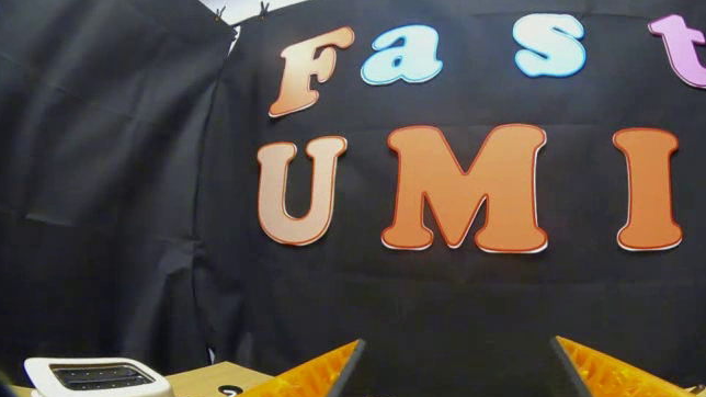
Depth to pixel column 274, row 23, please. Tell me briefly.
Answer: Roughly 127.2 cm.
Determine whether pixel column 174, row 293 is positioned farther from the camera than pixel column 203, row 9.
Answer: No.
What's nearer the camera in this picture, pixel column 330, row 0 or pixel column 250, row 26? Tell me briefly.
Answer: Pixel column 330, row 0, I think.
distance camera pixel column 436, row 110
Tell me briefly.
Answer: 84.6 cm, roughly.
Is pixel column 705, row 234 in excess of 90 cm from the lens?
Answer: No.
distance from pixel column 330, row 0 to pixel column 705, row 234? Tell me briefly.
Answer: About 144.1 cm apart.
